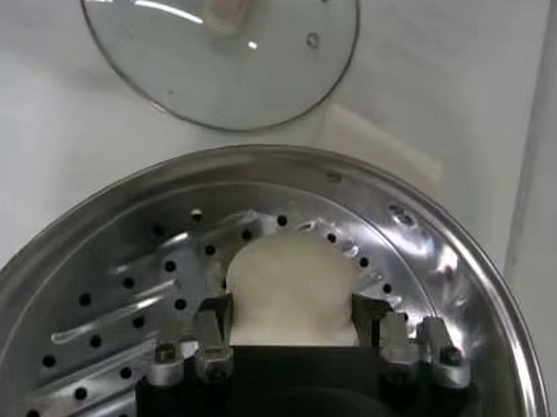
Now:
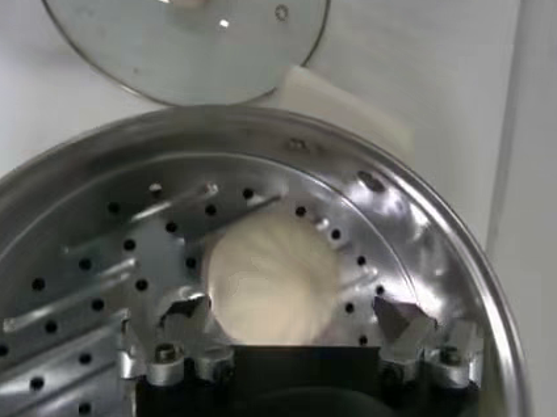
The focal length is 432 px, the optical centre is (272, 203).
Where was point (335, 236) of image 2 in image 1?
[363, 264]
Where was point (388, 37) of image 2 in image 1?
[414, 65]
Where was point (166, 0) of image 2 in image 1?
[201, 22]
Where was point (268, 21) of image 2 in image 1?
[299, 48]
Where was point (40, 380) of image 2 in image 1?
[83, 391]
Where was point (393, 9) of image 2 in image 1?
[420, 38]
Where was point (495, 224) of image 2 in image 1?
[515, 252]
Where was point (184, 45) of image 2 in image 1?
[218, 69]
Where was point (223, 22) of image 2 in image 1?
[252, 44]
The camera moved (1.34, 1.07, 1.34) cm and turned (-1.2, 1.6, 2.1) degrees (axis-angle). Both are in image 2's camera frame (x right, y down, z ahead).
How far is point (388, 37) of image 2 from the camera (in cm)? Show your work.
In image 1: (414, 65)
Lens distortion: small
Corrected for the turn = (414, 65) rotated by (1.2, -1.6, -2.1) degrees = (396, 51)
Disparity in y = 51 - 37 = 14 px
Pixels from centre = 51 - 203 = -152 px
Depth = (focal length · move down - pixels from centre · move ahead) / disparity = (432 · 1.07 - (-152) · 1.34) / 14 = (462.24 - (-203.68)) / 14 = 665.92 / 14 = 47.6 cm
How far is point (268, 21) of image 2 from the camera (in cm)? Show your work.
In image 1: (299, 48)
Lens distortion: small
Corrected for the turn = (299, 48) rotated by (1.2, -1.6, -2.1) degrees = (281, 37)
Disparity in y = 37 - 21 = 16 px
Pixels from centre = 37 - 203 = -166 px
Depth = (focal length · move down - pixels from centre · move ahead) / disparity = (432 · 1.07 - (-166) · 1.34) / 16 = (462.24 - (-222.44)) / 16 = 684.68 / 16 = 42.8 cm
